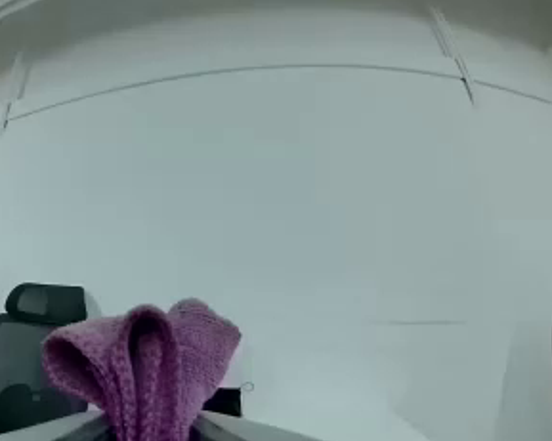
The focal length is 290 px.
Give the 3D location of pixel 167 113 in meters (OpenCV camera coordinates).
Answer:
(-0.453, -0.494, 1.215)

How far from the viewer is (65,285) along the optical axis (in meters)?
0.93

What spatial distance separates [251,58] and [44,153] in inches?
43.74

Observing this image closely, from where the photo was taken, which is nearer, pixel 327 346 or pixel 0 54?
pixel 327 346

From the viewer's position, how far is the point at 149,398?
7.1 centimetres

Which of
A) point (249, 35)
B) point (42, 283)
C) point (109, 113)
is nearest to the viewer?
point (42, 283)

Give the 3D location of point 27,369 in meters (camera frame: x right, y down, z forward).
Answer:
(-0.869, 0.545, 0.694)

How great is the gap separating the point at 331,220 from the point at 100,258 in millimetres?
921

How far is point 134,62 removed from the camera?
1297 millimetres

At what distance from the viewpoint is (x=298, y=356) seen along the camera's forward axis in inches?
38.68

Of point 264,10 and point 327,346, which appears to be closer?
point 327,346

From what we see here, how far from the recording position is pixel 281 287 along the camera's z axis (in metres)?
1.04

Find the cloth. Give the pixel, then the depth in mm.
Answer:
(146, 390), 72 mm

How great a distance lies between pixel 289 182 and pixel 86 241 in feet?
2.84

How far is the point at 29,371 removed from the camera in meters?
0.69

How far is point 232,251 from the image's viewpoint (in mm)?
1065

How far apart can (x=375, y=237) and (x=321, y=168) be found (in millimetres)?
321

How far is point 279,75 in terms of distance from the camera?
4.260 feet
